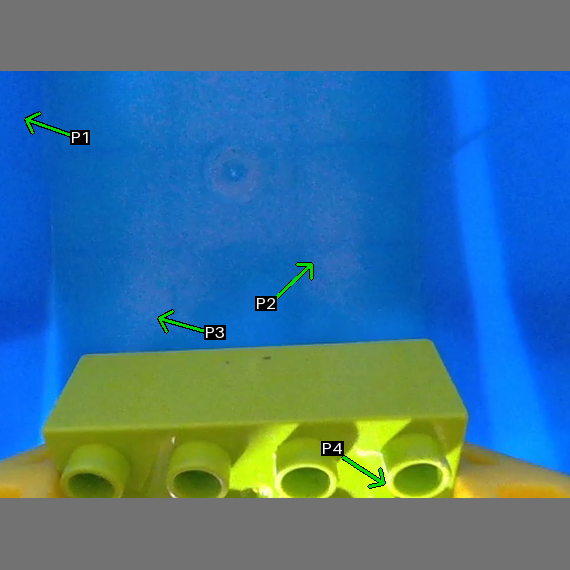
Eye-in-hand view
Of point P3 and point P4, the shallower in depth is point P4.
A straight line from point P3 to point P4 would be 0.100 m long.
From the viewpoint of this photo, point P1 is 0.143 m away.
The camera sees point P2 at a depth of 0.159 m.
